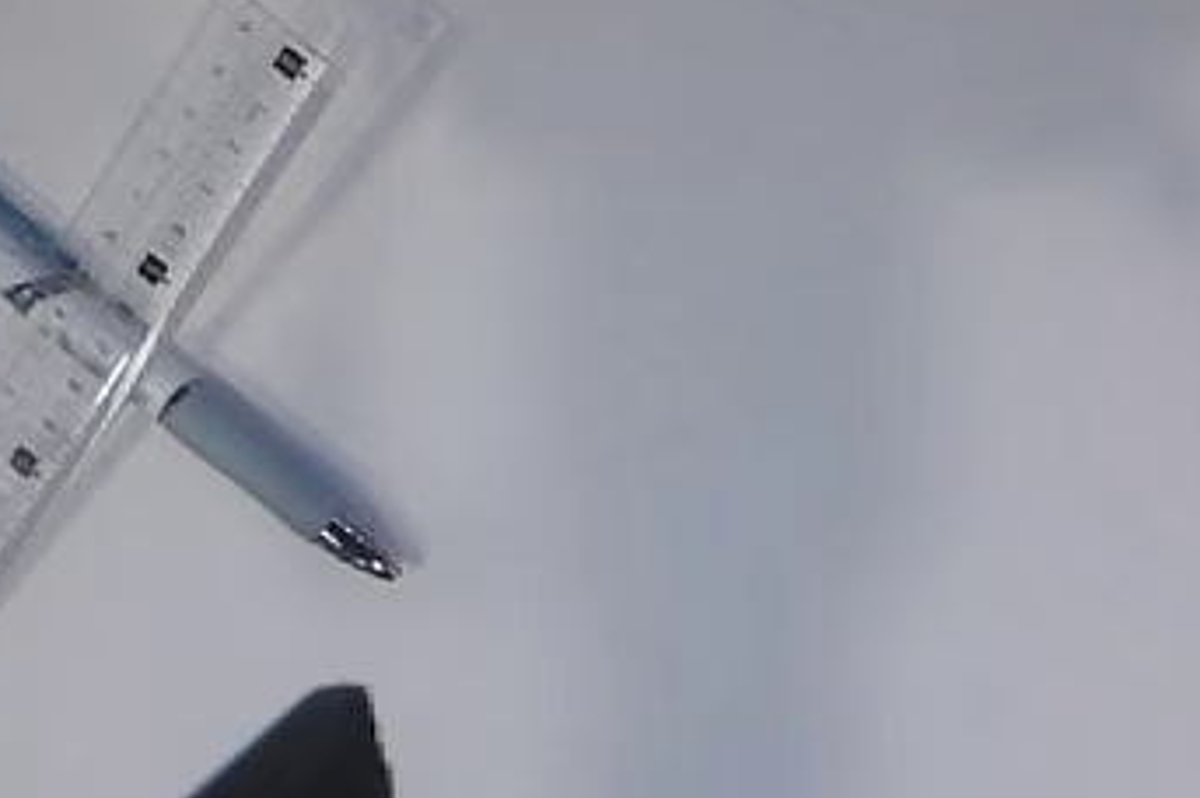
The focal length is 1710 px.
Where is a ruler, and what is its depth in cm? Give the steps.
Location: (243, 92)
Opposite edges: (33, 305), (142, 375)
Span in pixels = sqrt((142 - 33)**2 + (375 - 305)**2) = 130 px
Physical span ~ 2.6 cm
Distance from the camera = focal length * physical span / span in pixels = 1710 * 2.6 / 130 = 34.2 cm
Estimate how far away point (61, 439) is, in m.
0.34
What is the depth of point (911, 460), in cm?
32.9
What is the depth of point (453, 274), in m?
0.34
